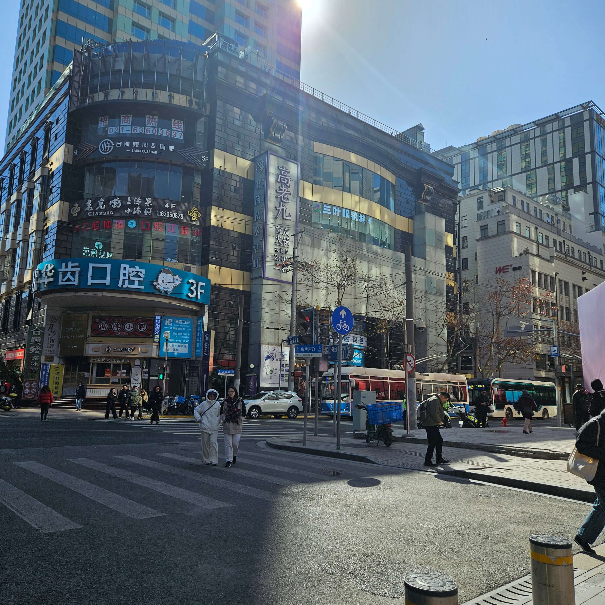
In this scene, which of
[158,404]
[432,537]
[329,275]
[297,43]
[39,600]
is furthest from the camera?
[297,43]

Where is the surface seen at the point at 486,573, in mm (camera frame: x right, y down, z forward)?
(1589, 2334, 4469)

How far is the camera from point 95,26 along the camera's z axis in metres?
53.5

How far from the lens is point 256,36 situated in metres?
66.1

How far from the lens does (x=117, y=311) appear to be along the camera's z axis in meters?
36.7

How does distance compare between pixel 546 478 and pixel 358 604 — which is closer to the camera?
pixel 358 604

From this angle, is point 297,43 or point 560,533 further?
point 297,43

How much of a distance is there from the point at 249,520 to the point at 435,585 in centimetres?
373

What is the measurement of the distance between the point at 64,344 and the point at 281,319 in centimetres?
1595

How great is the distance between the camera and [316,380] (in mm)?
14414

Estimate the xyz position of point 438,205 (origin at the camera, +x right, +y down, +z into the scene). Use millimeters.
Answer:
(16062, -11371, 61062)

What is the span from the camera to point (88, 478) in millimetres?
8242

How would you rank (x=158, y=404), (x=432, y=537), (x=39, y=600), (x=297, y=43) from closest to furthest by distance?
(x=39, y=600), (x=432, y=537), (x=158, y=404), (x=297, y=43)

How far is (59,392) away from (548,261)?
62.3 metres

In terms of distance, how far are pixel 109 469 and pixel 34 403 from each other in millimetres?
28427

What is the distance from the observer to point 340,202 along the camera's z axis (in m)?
49.5

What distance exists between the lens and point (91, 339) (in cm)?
3584

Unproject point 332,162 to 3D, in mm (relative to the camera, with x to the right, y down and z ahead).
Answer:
(2830, -13396, 49531)

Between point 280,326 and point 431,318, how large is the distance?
868 inches

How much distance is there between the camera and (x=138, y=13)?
185 feet

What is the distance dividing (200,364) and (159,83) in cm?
2183

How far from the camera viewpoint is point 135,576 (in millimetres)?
4160

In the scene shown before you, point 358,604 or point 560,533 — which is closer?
point 358,604
